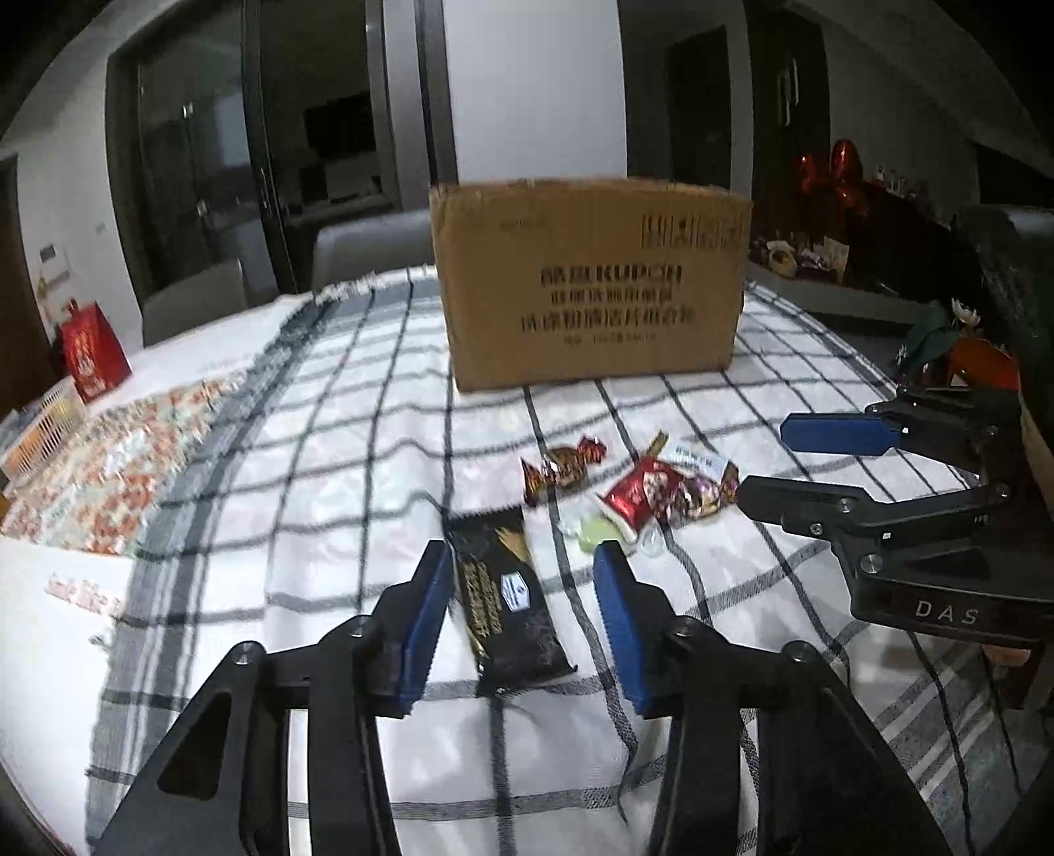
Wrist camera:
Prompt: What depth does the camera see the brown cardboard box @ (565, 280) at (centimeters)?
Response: 25.4 cm or so.

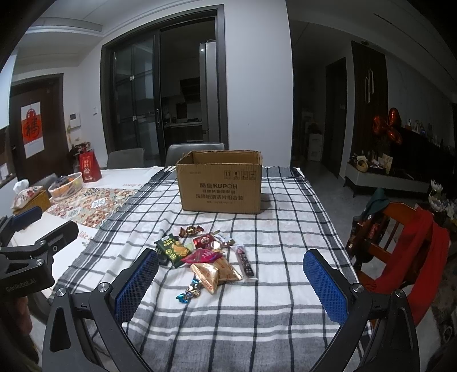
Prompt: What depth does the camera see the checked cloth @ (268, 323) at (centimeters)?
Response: 22.3 cm or so.

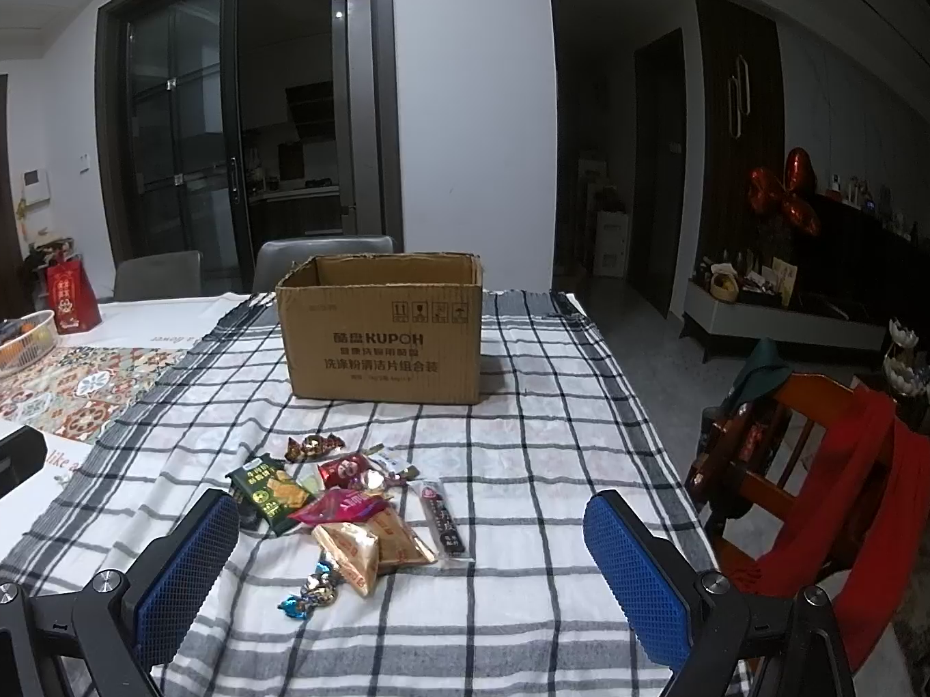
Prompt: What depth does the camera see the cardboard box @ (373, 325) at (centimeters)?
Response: 46.1 cm or so.

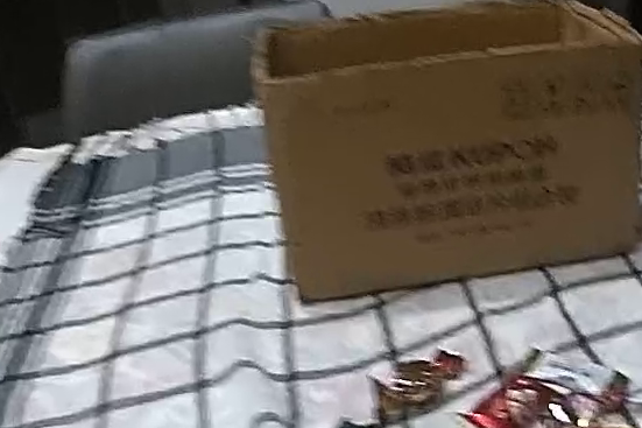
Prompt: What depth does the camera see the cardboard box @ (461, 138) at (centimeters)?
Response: 40.9 cm or so.

